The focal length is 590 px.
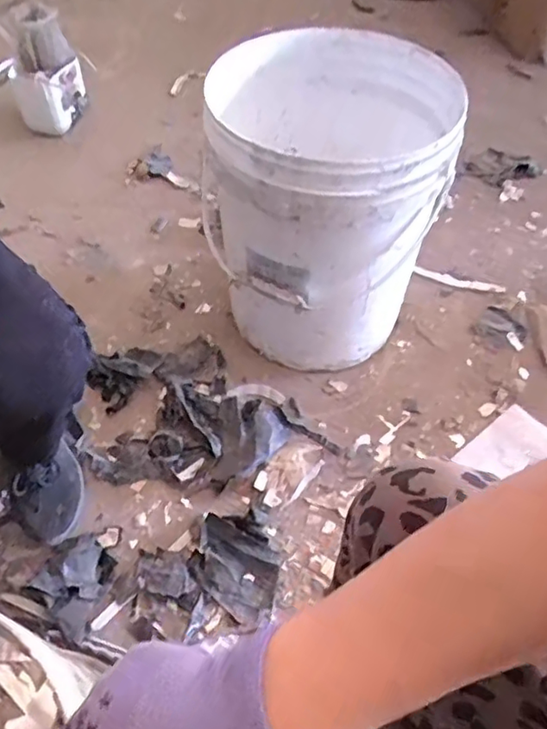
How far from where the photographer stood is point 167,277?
3.499 ft

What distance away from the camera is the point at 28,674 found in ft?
1.132

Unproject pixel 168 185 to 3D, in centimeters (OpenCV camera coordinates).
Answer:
(-22.1, -37.7, 123.4)

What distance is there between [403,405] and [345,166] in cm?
42.7

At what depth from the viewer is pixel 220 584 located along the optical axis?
74.7 centimetres

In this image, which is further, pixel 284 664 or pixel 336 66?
pixel 336 66

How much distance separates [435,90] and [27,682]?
84.5 cm

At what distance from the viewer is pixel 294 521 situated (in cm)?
80.9

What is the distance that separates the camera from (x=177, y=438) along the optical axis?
33.50 inches

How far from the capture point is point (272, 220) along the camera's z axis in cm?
70.5

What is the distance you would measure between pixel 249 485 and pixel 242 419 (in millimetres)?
99

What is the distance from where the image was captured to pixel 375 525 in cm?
40.5

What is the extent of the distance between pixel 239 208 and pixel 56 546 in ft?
1.638

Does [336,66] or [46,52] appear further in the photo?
[46,52]

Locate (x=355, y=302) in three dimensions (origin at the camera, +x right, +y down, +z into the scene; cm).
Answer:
(11.0, -8.5, 79.3)

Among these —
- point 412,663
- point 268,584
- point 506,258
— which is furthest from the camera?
point 506,258

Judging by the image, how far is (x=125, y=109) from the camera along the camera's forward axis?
1376 mm

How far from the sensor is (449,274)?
3.586 feet

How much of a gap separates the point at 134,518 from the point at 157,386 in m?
0.212

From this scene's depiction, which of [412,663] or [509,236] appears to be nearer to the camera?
[412,663]

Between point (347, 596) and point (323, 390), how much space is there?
679 millimetres

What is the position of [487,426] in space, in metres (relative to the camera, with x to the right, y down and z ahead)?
(0.330, 0.095, 0.904)

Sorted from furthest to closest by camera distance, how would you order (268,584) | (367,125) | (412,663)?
(367,125) → (268,584) → (412,663)
